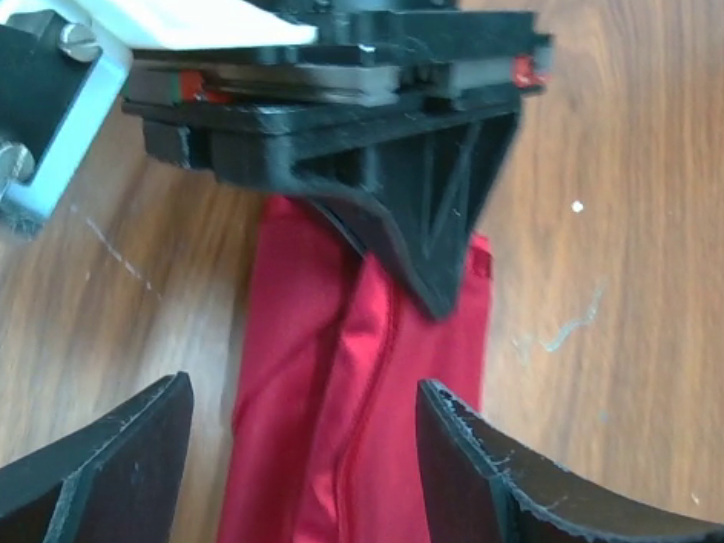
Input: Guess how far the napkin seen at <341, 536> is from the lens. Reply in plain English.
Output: Looks like 184 millimeters.
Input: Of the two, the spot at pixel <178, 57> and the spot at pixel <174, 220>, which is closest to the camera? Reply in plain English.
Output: That's the spot at pixel <178, 57>.
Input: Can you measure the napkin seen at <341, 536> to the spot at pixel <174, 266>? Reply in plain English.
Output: About 107 millimeters apart.
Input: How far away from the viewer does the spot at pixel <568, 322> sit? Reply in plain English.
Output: Looks like 253 millimeters.
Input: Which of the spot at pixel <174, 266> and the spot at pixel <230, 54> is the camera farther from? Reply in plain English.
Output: Looks like the spot at pixel <174, 266>.
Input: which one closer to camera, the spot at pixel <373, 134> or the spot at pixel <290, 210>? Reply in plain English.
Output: The spot at pixel <373, 134> is nearer.
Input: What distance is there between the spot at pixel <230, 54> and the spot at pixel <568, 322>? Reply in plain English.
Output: roughly 189 millimeters
